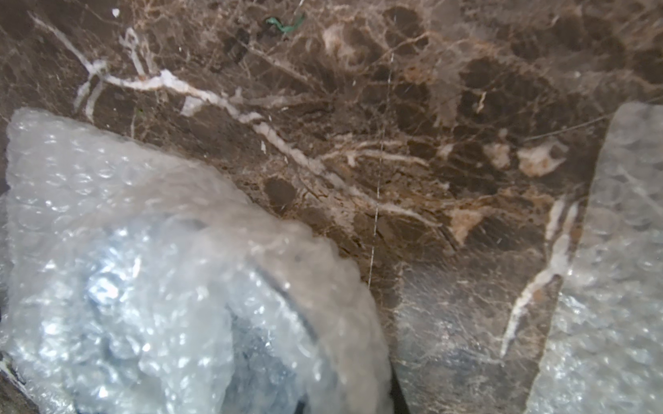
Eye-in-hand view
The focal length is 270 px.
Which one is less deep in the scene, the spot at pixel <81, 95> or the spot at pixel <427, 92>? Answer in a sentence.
The spot at pixel <427, 92> is nearer the lens.
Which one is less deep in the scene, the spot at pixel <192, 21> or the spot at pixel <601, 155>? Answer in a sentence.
The spot at pixel <601, 155> is nearer the lens.
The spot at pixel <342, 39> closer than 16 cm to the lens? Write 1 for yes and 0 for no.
1
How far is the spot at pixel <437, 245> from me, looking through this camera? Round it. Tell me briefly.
Looks like 12 cm.
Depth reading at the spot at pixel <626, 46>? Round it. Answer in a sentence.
It's 8 cm away.
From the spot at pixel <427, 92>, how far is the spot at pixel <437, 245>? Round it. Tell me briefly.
Straight line: 6 cm.
